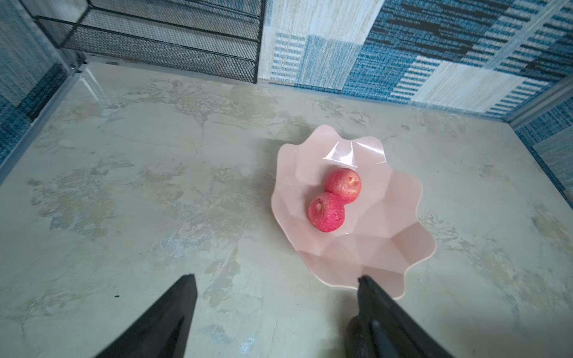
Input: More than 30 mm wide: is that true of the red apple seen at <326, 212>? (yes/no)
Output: Yes
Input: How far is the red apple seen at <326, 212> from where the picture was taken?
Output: Around 291 mm
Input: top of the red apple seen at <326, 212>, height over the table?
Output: Around 58 mm
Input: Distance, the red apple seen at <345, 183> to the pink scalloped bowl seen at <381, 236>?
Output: Around 101 mm
